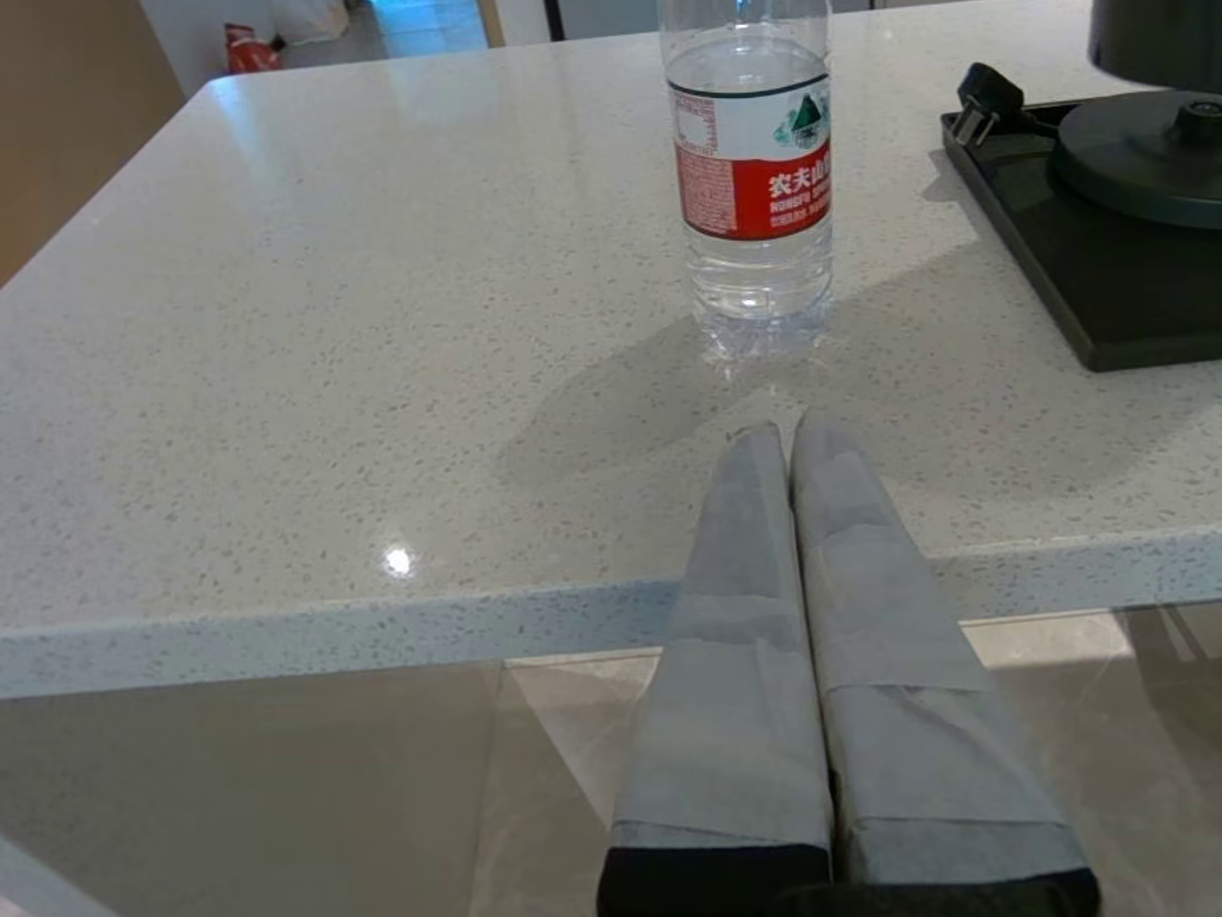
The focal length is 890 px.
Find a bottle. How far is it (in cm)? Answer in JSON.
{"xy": [748, 39], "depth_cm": 29.6}
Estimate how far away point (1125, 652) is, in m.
1.27
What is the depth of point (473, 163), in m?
0.56
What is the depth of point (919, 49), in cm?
63.8
